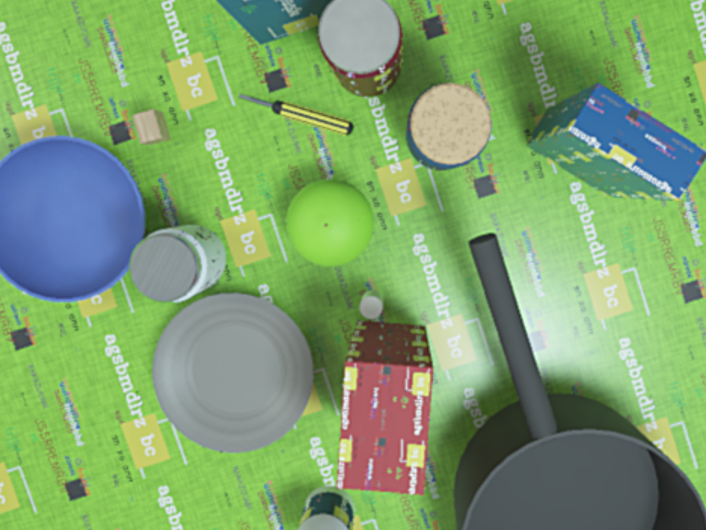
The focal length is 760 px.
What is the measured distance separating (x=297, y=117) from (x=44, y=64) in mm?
239

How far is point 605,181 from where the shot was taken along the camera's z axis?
0.61 metres

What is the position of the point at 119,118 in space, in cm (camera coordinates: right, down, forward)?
(-21.4, -13.5, 70.3)

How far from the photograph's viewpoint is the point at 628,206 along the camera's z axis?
26.89 inches

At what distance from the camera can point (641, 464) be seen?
0.70m

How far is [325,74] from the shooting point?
687 mm

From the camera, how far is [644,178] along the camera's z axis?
506 millimetres

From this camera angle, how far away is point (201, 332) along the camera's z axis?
712 millimetres

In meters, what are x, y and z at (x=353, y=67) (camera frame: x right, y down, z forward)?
(0.001, -0.142, 0.540)

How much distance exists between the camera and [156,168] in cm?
70.6

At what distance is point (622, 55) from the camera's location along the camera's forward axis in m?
0.67

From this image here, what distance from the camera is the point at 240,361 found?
2.348ft

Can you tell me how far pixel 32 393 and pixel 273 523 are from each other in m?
0.26

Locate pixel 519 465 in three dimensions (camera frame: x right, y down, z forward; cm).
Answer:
(15.6, 18.7, 71.0)

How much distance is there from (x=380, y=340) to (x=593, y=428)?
0.18m
